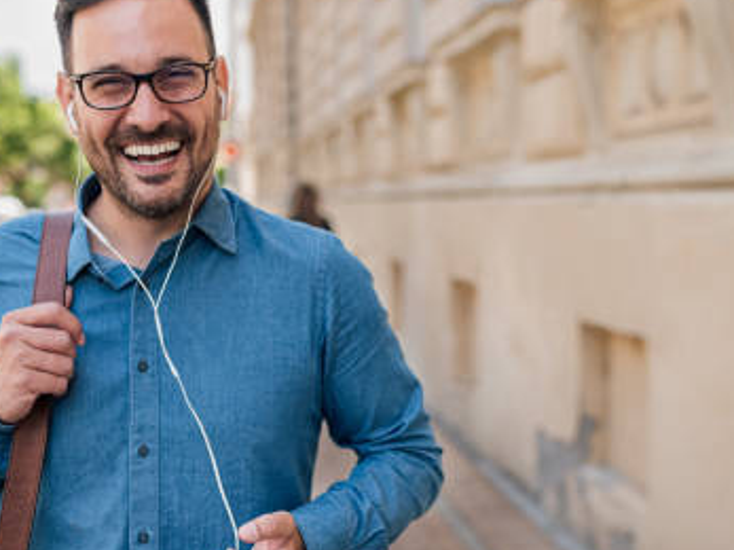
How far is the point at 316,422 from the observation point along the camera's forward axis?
73.7 inches

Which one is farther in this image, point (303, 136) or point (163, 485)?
point (303, 136)

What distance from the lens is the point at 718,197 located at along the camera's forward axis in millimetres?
4239

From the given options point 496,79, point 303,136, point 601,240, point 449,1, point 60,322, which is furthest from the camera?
point 303,136

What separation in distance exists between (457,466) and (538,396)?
1274 mm

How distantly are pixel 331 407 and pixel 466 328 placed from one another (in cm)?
725

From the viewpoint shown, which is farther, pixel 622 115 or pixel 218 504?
pixel 622 115

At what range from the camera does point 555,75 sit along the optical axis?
639cm

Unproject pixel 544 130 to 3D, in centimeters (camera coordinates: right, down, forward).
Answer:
(106, -86, 652)

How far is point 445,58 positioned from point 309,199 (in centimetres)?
157

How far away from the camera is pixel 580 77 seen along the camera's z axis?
5754 millimetres

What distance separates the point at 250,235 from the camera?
1880 millimetres

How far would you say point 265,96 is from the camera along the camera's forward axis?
3396cm

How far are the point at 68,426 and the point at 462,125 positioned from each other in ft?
23.7

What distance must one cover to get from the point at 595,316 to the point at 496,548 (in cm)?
136

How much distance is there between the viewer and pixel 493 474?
7.18 metres

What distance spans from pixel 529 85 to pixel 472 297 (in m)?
2.41

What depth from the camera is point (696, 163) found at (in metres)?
4.42

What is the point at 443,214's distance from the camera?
896cm

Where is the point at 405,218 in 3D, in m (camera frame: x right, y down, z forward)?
(0.37, -0.54, 10.51)

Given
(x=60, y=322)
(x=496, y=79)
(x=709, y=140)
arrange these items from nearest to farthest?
1. (x=60, y=322)
2. (x=709, y=140)
3. (x=496, y=79)

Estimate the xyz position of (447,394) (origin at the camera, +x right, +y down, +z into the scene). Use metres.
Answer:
(0.66, 0.99, 8.91)

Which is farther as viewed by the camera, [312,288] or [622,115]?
[622,115]
